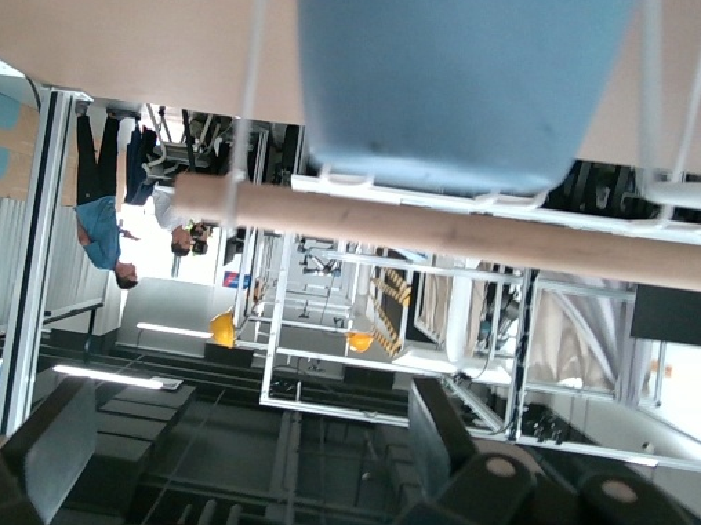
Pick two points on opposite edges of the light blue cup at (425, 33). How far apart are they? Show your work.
True size: about 9.8 cm
Opposite edges: (300, 33), (621, 33)
Size in the image = 621 - 300 = 321 px
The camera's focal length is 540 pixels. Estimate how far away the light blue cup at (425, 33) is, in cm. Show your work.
Distance = focal length * true size / size in the image = 540 * 9.8 / 321 = 16.5 cm
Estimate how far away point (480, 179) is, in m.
0.160
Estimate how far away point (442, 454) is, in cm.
11.9
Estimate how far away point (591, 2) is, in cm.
15.9
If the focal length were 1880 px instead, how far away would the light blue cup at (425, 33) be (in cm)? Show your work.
Distance = focal length * true size / size in the image = 1880 * 9.8 / 321 = 57.4 cm
